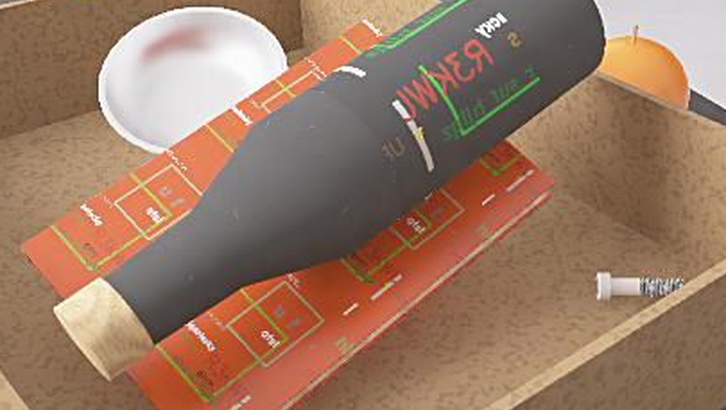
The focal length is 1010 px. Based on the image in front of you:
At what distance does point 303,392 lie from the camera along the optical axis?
38.1cm

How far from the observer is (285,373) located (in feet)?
1.238

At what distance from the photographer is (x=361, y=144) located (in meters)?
0.360

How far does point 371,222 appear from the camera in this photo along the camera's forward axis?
36.9 cm

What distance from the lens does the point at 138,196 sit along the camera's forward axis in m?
0.422

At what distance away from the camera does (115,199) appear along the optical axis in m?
0.422

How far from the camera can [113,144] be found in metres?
0.586

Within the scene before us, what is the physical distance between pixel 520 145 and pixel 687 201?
11.2 cm

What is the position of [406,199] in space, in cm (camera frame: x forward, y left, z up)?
(37.5, -1.6, 0.2)

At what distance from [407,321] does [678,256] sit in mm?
136

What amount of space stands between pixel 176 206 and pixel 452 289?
0.126 meters

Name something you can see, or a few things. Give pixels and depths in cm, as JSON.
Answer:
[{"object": "bottle", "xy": [354, 153], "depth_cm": 35.9}, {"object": "bowl", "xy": [185, 72], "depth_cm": 52.7}, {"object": "bolt", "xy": [633, 287], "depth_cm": 43.6}]

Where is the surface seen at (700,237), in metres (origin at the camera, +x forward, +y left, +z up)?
(0.454, -0.156, -0.015)

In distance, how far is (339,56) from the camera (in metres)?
0.455
